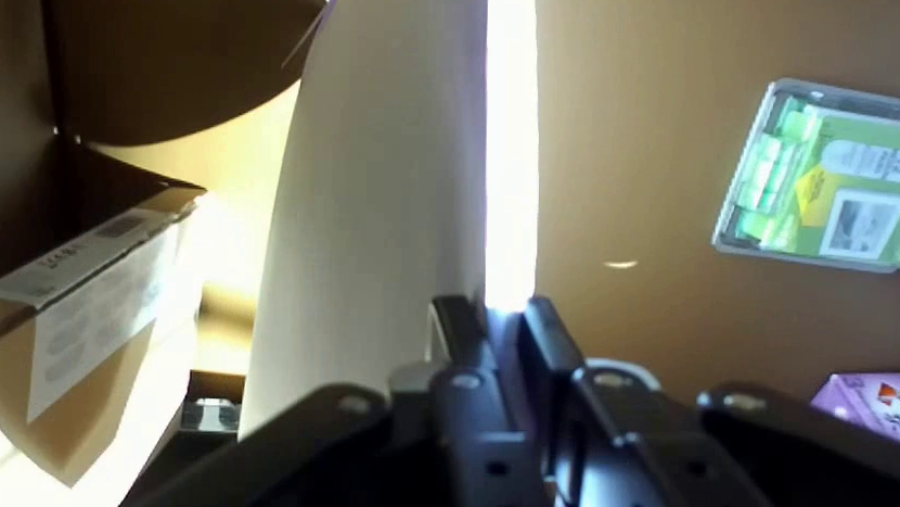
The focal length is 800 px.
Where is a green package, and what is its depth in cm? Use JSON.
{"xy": [849, 178], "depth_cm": 42.7}
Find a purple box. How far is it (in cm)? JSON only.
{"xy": [892, 414], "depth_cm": 49.3}
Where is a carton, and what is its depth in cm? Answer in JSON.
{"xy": [2, 457], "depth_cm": 30.0}
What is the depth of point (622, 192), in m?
0.441
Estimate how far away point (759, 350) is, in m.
0.499
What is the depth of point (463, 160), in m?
0.163
